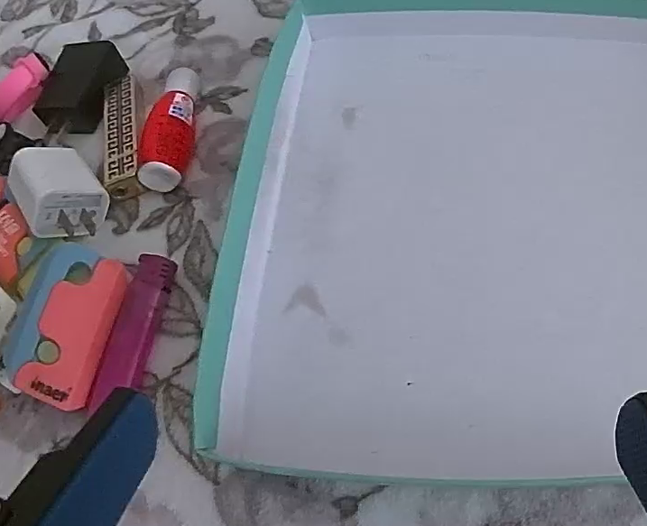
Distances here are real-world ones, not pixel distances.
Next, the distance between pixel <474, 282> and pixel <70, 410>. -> 174 mm
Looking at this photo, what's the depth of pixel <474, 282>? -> 213 mm
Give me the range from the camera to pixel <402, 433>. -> 194 mm
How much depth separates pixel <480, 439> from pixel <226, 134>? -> 93 mm
